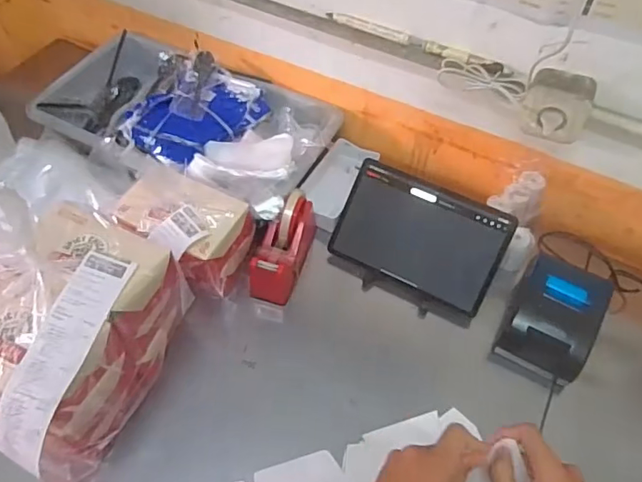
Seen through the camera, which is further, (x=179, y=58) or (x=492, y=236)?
(x=179, y=58)

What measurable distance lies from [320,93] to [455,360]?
50.8 cm

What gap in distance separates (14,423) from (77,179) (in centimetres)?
47.2

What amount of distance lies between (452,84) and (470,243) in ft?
0.78

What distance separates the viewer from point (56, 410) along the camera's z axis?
1.758ft

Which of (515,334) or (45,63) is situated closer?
(515,334)

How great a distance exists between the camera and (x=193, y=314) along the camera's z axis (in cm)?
79.1

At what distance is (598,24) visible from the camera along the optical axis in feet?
2.12

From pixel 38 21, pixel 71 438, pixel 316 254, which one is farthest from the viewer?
pixel 38 21

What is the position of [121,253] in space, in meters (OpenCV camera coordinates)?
(-0.239, 0.015, 0.635)

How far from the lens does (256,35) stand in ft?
3.02

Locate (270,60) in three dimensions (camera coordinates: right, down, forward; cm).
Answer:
(-9.0, -32.1, 94.3)

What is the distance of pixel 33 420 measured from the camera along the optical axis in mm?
520

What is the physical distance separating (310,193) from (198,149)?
207 millimetres

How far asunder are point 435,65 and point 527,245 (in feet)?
1.03

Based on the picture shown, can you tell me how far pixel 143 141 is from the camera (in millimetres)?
837

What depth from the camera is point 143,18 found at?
3.457 feet

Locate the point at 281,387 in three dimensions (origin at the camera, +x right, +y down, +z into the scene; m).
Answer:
(-0.060, 0.223, 0.809)

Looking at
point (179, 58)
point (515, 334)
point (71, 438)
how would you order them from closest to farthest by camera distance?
point (71, 438) → point (515, 334) → point (179, 58)

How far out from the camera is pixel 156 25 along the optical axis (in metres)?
1.05

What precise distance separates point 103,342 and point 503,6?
63.8cm

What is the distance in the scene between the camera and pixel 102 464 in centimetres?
68.2
